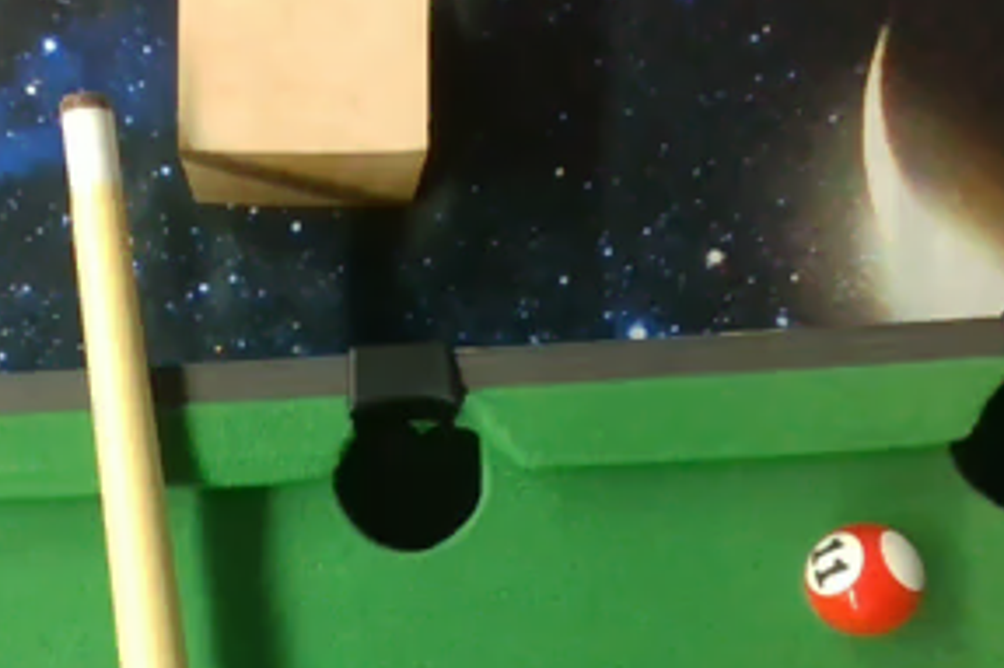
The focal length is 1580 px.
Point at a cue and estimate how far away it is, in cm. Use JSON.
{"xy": [145, 603], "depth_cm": 34.1}
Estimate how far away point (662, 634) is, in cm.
36.9
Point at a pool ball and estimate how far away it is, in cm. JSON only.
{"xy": [862, 568], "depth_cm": 34.8}
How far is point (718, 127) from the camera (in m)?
0.425
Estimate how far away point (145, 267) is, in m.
0.422
